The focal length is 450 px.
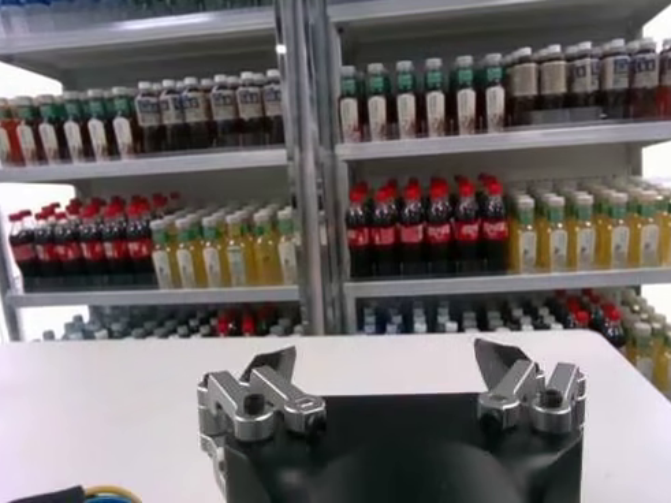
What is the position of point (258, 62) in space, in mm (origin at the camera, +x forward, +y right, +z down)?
(1420, -231, -580)

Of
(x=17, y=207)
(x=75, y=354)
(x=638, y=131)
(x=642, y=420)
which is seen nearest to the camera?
(x=642, y=420)

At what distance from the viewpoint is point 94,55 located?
137.1 centimetres

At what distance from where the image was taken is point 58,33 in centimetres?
126.8

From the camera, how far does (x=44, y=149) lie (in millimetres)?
1345

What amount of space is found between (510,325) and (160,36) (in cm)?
118.8

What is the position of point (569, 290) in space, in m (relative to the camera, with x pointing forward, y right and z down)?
(1.255, 0.679, 0.113)

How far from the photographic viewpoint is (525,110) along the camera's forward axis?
108.7 centimetres

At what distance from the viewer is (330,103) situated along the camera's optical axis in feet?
3.772

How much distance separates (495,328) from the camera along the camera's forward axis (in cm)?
117.6

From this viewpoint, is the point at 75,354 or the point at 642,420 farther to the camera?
the point at 75,354

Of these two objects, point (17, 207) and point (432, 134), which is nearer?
point (432, 134)

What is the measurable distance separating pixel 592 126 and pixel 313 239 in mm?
713

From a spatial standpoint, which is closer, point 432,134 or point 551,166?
point 432,134

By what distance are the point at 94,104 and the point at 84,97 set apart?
1.91 inches

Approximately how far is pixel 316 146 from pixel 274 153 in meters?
0.155

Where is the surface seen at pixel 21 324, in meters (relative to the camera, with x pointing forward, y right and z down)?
(2.181, -1.422, 0.334)

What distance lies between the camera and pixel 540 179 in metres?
1.370

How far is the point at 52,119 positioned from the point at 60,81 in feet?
1.273

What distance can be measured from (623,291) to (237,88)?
1238mm

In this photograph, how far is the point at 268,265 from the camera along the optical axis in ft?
4.084

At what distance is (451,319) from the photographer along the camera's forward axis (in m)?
1.292

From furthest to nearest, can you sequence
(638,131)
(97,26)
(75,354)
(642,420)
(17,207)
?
1. (17,207)
2. (97,26)
3. (638,131)
4. (75,354)
5. (642,420)
